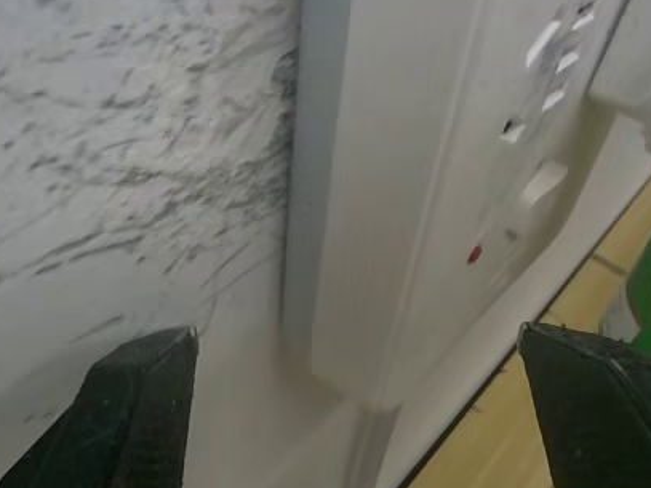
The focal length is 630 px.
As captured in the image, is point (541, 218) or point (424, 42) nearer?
point (424, 42)

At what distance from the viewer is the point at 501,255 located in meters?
0.138

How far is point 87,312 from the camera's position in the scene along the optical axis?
0.086m

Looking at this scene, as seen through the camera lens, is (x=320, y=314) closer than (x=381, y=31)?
No

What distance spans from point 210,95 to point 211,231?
0.072 ft

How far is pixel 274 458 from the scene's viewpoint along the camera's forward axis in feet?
0.515

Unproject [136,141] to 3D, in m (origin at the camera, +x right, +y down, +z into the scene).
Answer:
(-0.024, -0.013, 0.080)

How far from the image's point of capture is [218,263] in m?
0.103

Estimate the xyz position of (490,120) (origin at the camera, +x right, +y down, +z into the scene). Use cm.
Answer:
(2.4, -1.8, 9.7)

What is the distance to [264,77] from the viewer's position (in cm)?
9.2

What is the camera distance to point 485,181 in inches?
4.27

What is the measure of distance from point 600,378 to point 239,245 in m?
0.058

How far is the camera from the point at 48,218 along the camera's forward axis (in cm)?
7.5

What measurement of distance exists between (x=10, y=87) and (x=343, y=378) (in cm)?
8.1

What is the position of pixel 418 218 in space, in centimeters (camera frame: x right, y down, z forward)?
(1.4, -0.4, 9.7)

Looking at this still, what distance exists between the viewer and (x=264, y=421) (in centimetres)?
14.3

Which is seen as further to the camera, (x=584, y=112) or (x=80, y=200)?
(x=584, y=112)

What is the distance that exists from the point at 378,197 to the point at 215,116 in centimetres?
2.7

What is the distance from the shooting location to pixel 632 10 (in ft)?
0.386

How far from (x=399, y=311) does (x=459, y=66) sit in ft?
0.142
